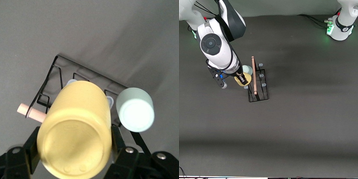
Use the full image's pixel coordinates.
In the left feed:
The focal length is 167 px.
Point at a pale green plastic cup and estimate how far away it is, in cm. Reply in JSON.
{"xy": [135, 109], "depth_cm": 26.9}
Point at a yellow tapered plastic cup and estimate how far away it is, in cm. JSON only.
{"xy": [76, 130], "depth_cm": 12.2}
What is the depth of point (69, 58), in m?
0.399
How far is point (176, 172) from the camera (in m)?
0.090
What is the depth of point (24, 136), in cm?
44.7
